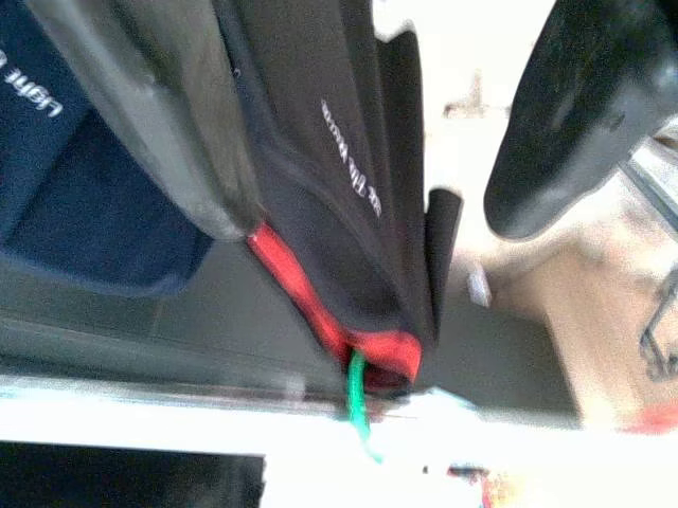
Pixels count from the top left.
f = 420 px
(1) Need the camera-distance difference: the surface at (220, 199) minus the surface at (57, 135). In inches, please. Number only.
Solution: -6.9
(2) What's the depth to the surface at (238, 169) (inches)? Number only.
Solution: 3.3
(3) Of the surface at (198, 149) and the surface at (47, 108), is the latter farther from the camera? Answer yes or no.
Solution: yes
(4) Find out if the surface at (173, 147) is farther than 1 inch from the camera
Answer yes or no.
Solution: yes
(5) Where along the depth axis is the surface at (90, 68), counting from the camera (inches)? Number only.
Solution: 2.2
